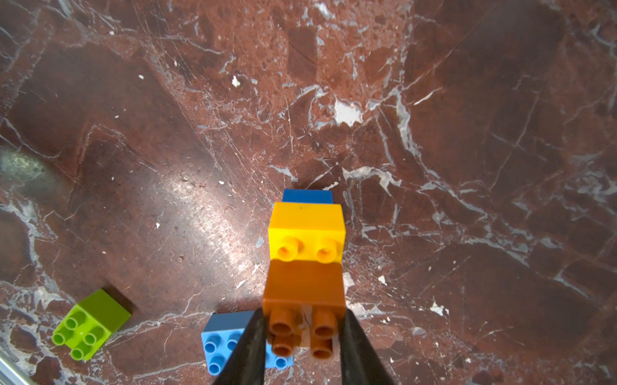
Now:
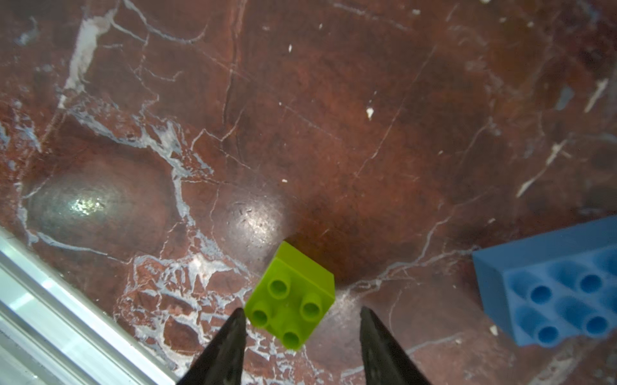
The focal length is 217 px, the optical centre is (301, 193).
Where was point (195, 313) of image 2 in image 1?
[35, 325]
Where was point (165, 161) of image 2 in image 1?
[24, 223]
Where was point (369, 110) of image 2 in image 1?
[157, 223]
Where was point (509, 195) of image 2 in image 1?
[232, 286]
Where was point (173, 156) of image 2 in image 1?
[30, 222]
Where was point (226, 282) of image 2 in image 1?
[60, 308]
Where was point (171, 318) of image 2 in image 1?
[17, 325]
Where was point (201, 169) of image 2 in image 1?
[49, 234]
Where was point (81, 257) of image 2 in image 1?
out of view
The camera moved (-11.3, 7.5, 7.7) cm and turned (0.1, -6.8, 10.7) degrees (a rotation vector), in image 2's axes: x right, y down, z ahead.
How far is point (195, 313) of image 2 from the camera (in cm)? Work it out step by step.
Match in image 1: (35, 325)
Lens distortion: small, but non-square pixels can throw off triangulation
Depth ≈ 12.4 cm
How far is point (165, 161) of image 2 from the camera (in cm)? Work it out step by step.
Match in image 1: (24, 223)
Lens distortion: small
Corrected for the turn = (24, 223) rotated by (-0.1, 6.8, -10.7) degrees = (91, 262)
Disparity in y = 262 - 161 = 101 px
Pixels from centre = 262 - 193 = 69 px
Depth = (focal length · move down - pixels from centre · move ahead) / disparity = (217 · 7.5 - 69 · 7.7) / 101 = (1627.5 - 531.3) / 101 = 1096.2 / 101 = 10.9 cm
